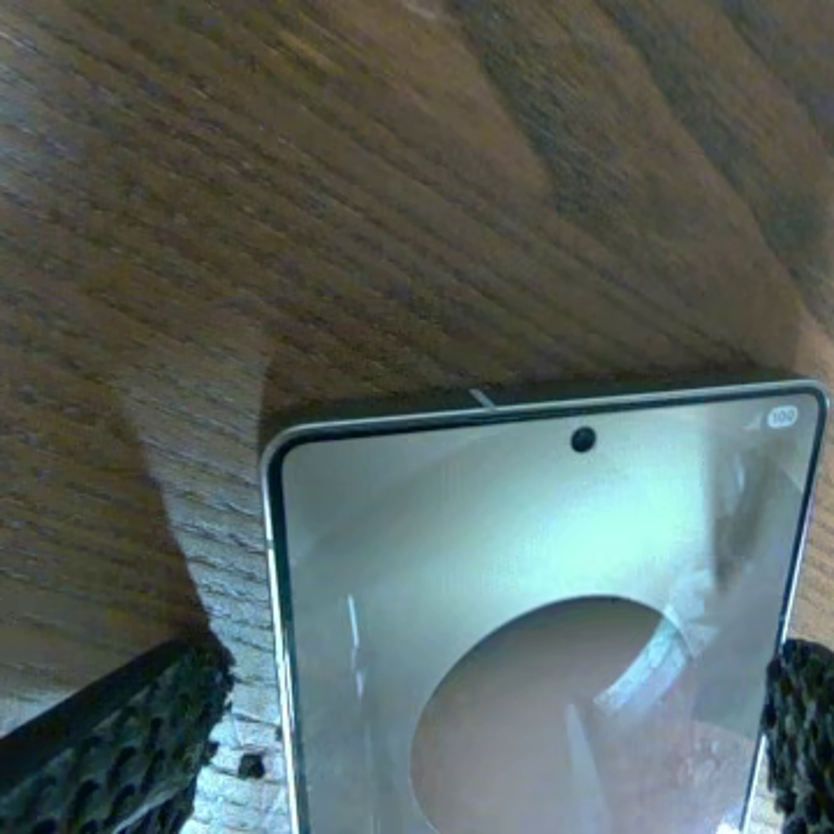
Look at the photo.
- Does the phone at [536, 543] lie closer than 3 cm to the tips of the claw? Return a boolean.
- true
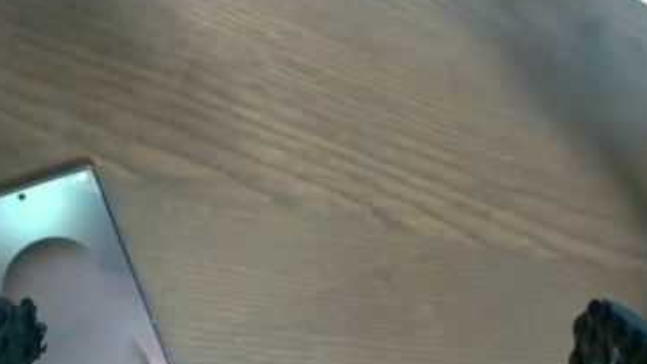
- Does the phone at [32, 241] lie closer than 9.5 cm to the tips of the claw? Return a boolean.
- false
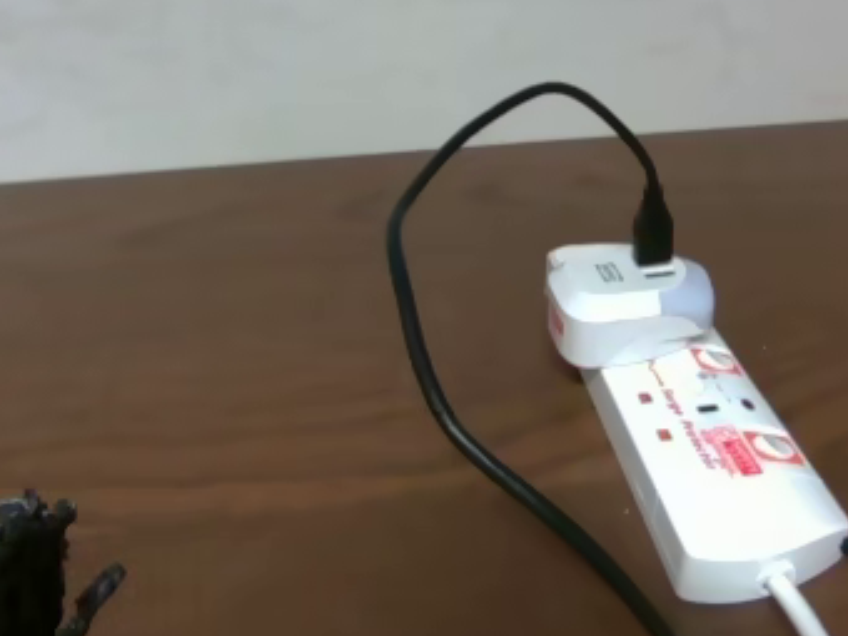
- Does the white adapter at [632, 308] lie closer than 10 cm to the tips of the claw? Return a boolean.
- false
